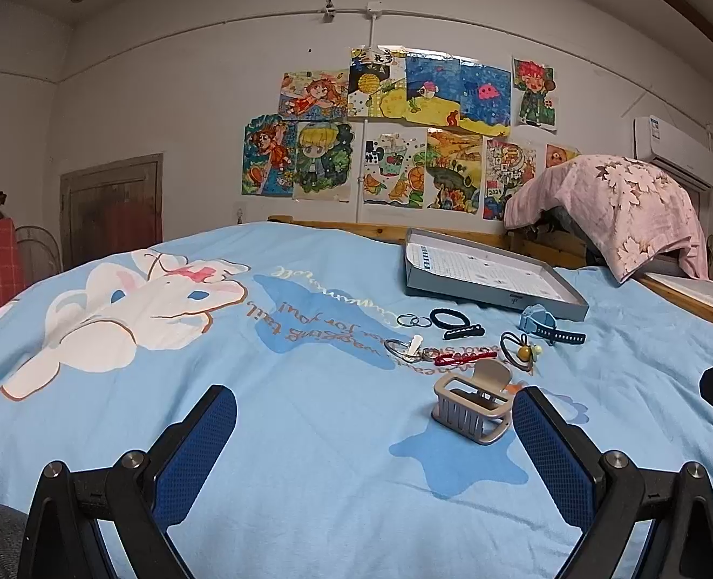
Give me the range from the camera to the spot at pixel (403, 114). Use m.
=> around 1.31 meters
The spot at pixel (156, 172) to the spot at pixel (362, 418), how far (m)?
=> around 1.73 meters
For this image, determine the depth of the spot at pixel (393, 340). Use m.
=> around 0.39 meters
depth from camera for the spot at pixel (557, 350)
Use m.
=> around 0.39 meters
Verify: the spot at pixel (341, 79) has smaller depth from the camera than the spot at pixel (362, 418). Return a boolean.
=> false
Depth of the spot at pixel (505, 82) from the viewer (m)?
=> around 1.23 meters
what is distance of the spot at pixel (156, 172) to the camera
Use m.
=> around 1.42 meters
distance from the spot at pixel (557, 350) to the spot at pixel (505, 82) (m)?
=> around 1.43 meters
